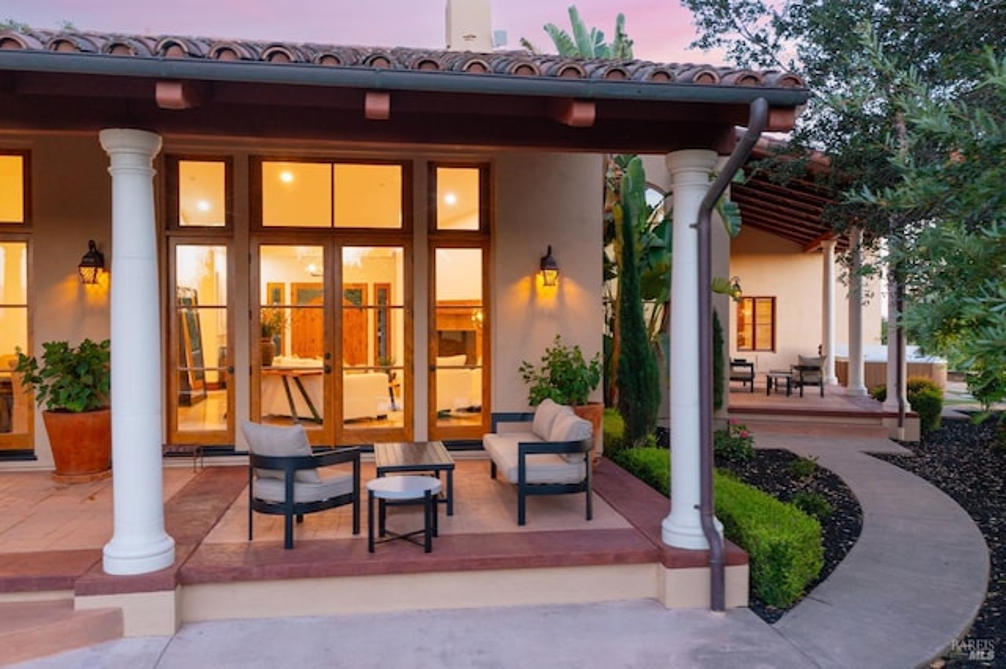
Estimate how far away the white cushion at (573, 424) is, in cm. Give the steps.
Endpoints: (550, 429), (592, 429)
Real span ~ 33.1 cm
Span in pixels = 592 - 550 = 42 px
Focal length ~ 690 px
Depth = focal length * real span / span in pixels = 690 * 33.1 / 42 = 543.8 cm
